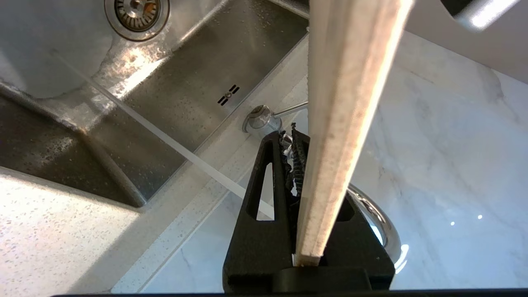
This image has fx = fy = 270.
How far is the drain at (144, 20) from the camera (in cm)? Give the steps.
Real size ≈ 10.2 cm
Opposite edges: (108, 20), (166, 20)
Size in the image = 166 - 108 = 58 px
Distance from the camera = focal length × real size / size in the image = 270 × 10.2 / 58 = 47.5 cm
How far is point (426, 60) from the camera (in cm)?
59.8
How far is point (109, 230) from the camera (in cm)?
39.3
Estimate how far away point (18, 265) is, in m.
0.302
